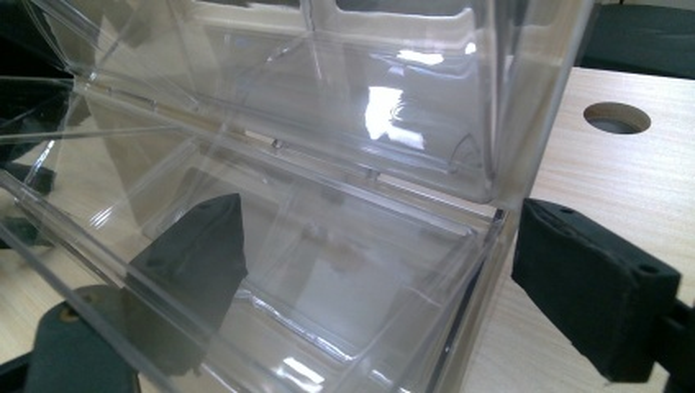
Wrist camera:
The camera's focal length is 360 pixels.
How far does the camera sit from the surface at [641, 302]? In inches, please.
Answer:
roughly 2.5 in
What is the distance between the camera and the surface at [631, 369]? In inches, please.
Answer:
roughly 2.7 in
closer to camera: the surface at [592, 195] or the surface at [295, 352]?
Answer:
the surface at [295, 352]
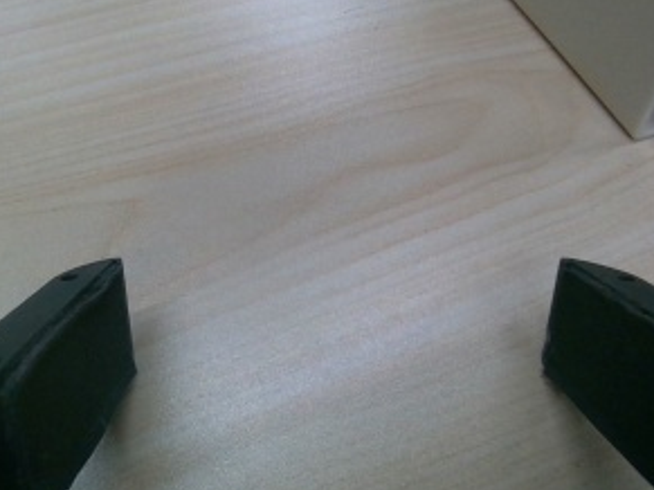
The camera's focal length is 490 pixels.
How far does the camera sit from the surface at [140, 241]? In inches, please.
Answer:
roughly 5.8 in
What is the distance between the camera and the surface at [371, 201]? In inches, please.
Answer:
roughly 6.2 in
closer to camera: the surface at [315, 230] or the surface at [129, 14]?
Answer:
the surface at [315, 230]
